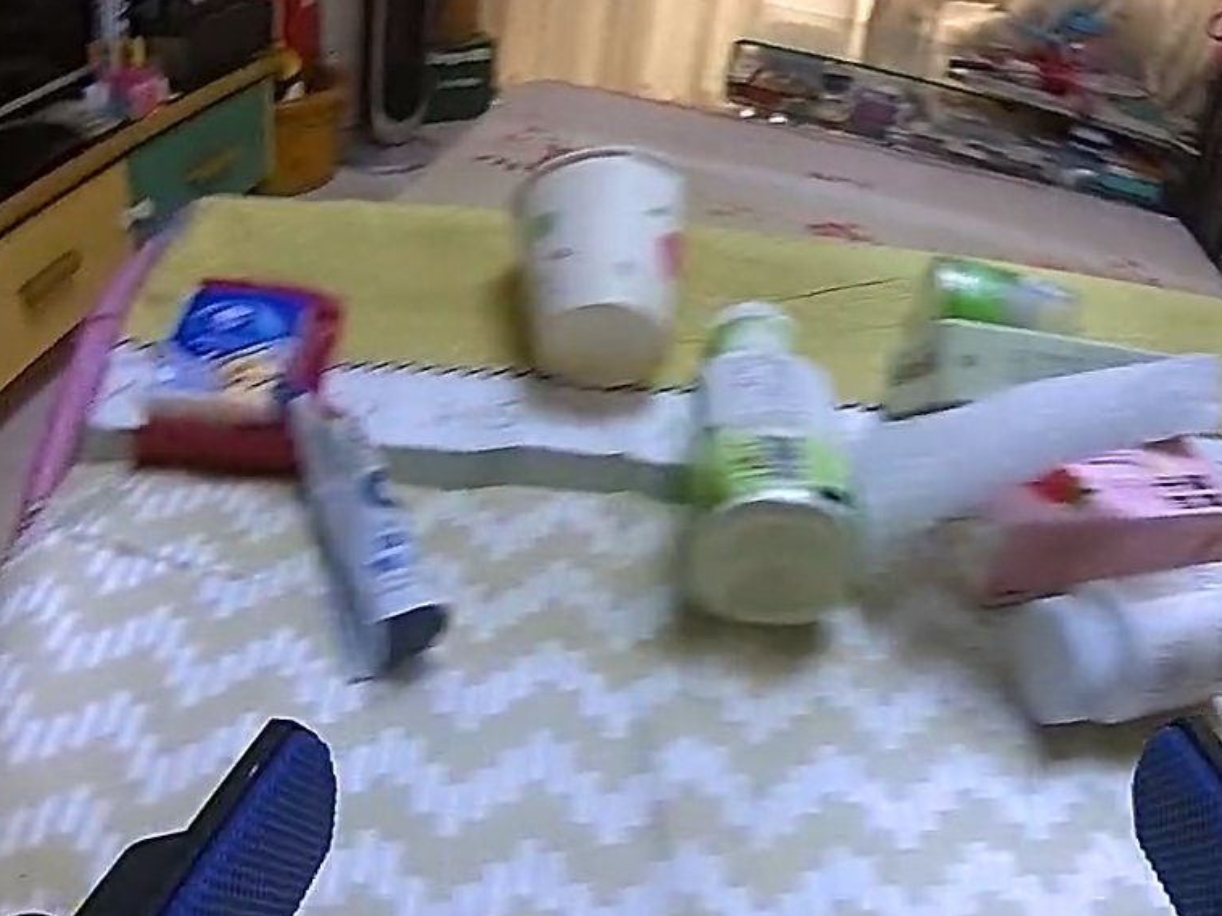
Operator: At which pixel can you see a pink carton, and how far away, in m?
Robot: [1119, 515], 0.333 meters
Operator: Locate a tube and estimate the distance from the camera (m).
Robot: [361, 536], 0.289 meters
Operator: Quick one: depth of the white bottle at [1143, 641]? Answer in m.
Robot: About 0.279 meters from the camera.
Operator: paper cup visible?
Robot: Yep
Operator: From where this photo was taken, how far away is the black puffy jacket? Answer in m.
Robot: This photo doesn't show any black puffy jacket.
